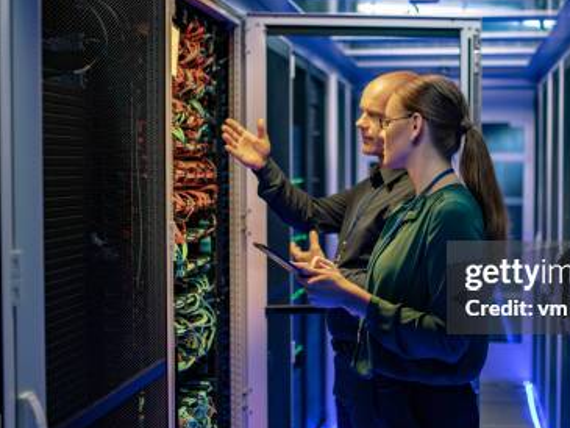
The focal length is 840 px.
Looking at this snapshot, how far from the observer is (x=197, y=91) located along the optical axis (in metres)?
2.82

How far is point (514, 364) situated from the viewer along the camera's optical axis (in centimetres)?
690

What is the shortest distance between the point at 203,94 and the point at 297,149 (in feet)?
5.16

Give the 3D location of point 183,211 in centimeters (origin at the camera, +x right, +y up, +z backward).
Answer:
(-32, 1, -275)

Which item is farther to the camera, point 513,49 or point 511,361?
point 511,361

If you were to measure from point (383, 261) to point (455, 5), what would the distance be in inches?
122

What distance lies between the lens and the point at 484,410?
605 centimetres

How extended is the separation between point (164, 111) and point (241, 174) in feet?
2.79

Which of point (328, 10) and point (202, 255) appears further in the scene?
point (328, 10)

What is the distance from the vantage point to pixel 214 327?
2.98 m

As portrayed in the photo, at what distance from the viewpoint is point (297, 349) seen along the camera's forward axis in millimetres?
4463

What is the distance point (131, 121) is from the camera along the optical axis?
6.41ft

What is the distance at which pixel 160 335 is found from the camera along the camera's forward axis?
217 centimetres

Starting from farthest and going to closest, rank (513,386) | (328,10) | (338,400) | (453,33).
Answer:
(513,386) > (328,10) > (453,33) > (338,400)

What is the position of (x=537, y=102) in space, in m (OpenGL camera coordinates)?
(2.10, 0.93, -6.86)

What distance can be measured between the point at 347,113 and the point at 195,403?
366cm

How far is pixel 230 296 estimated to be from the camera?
306 centimetres

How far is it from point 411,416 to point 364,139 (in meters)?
0.76

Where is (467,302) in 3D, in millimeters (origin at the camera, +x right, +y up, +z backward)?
(373, -181, -1705)

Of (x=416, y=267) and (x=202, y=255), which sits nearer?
(x=416, y=267)

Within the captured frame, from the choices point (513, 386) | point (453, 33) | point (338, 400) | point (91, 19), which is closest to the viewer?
point (91, 19)

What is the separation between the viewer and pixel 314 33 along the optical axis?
9.50 ft

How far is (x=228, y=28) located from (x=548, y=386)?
3.31m
